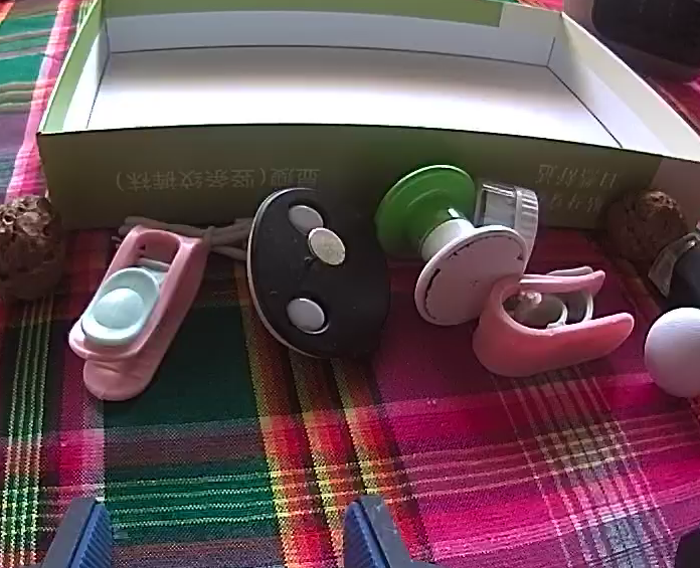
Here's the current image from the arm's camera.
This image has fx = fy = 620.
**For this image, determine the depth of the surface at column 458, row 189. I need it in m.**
The camera is 0.172 meters from the surface at column 458, row 189.

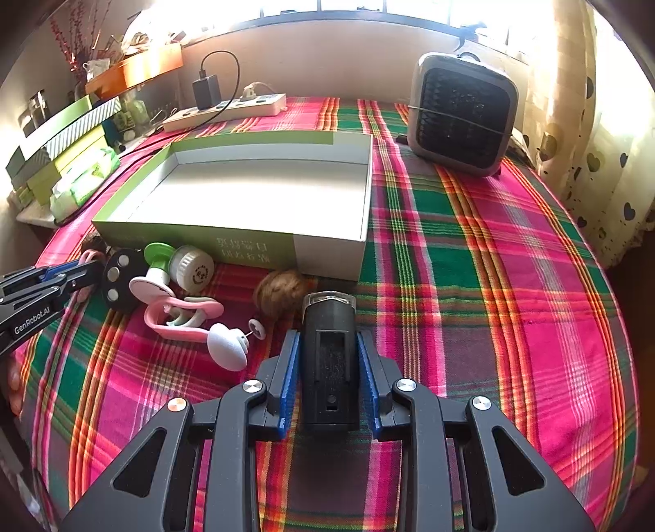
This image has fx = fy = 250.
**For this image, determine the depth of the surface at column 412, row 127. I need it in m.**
The camera is 0.230 meters from the surface at column 412, row 127.

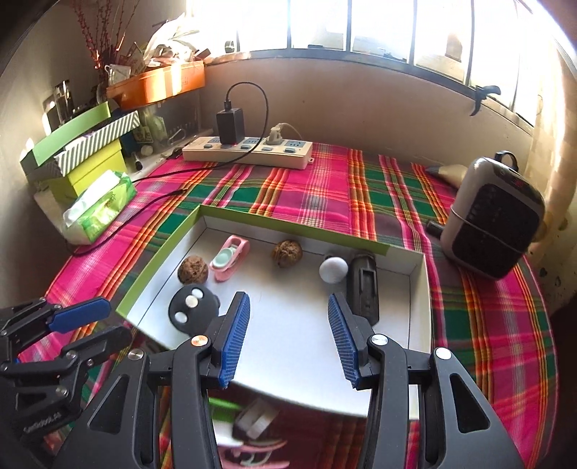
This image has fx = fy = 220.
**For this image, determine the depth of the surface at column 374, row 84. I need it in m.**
The camera is 0.354 meters from the surface at column 374, row 84.

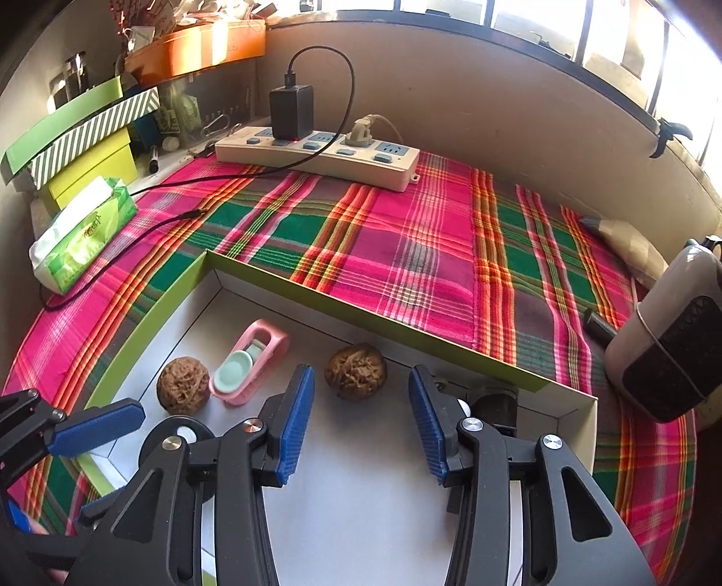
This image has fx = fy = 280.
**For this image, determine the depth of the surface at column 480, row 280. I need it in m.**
The camera is 0.194 meters from the surface at column 480, row 280.

